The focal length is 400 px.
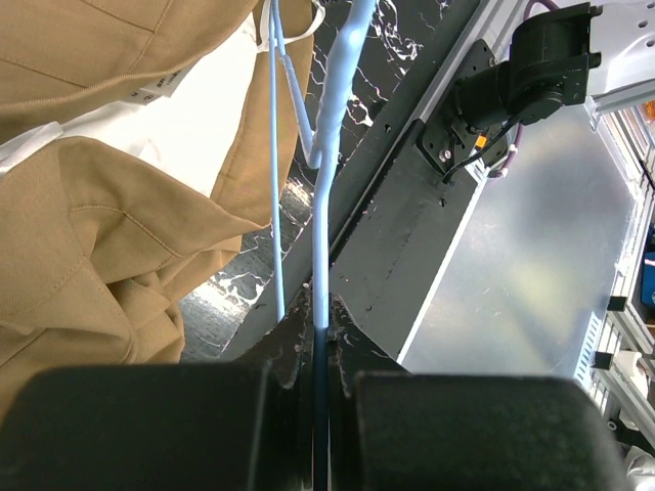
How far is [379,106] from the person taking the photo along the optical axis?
1.379ft

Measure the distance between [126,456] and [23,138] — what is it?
150 millimetres

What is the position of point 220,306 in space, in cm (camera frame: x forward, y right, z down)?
(31.5, -8.6, 4.5)

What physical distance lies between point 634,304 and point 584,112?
1.237 feet

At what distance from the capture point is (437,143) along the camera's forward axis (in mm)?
453

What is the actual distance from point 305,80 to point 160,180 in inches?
5.86

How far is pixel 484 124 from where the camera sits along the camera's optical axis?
463mm

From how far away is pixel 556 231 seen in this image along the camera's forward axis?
0.605m

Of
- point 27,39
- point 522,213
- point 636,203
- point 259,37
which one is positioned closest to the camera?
point 27,39

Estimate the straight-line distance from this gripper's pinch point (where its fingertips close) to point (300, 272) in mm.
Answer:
214

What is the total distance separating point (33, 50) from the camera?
0.653ft

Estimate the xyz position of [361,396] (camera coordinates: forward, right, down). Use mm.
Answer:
(34, 3, 13)

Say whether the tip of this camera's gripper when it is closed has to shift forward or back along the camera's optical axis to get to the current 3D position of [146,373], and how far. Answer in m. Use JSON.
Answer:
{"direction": "back", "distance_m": 0.115}

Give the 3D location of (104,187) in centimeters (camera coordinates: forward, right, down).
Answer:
(18.8, -10.6, -2.9)

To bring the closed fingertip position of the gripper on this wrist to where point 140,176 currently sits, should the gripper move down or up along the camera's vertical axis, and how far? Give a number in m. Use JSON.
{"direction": "up", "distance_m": 0.054}

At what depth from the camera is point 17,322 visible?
136 millimetres

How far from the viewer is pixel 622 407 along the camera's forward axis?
71.1 centimetres

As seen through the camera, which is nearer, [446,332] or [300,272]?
[300,272]

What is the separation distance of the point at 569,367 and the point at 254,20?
0.640 meters

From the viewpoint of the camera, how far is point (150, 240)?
0.221 metres

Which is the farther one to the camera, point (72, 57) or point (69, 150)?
point (72, 57)

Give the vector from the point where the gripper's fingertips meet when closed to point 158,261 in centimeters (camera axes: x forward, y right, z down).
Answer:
(8.0, -9.7, -1.2)

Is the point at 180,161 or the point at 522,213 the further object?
the point at 522,213

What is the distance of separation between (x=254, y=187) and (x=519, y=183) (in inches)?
16.70

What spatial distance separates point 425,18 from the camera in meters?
0.467

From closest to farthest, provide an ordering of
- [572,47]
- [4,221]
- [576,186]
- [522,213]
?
[4,221], [572,47], [522,213], [576,186]

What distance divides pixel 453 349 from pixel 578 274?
0.325 meters
